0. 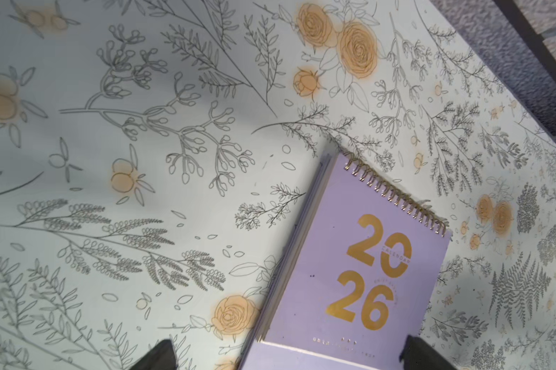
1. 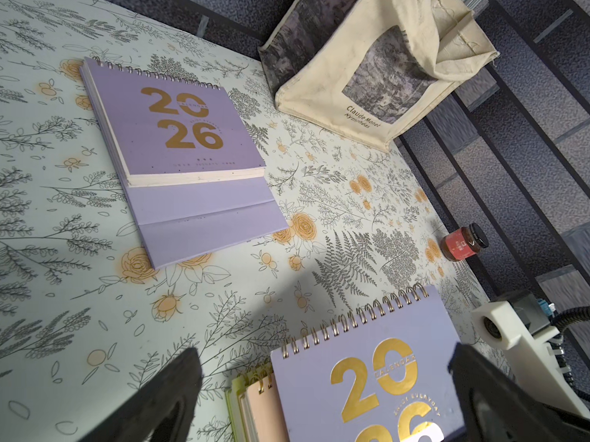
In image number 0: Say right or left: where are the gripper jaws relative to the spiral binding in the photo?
Left
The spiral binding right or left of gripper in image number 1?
Left
